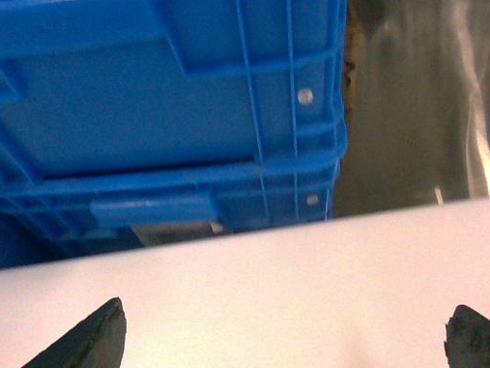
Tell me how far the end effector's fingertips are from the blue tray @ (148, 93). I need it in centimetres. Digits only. 20
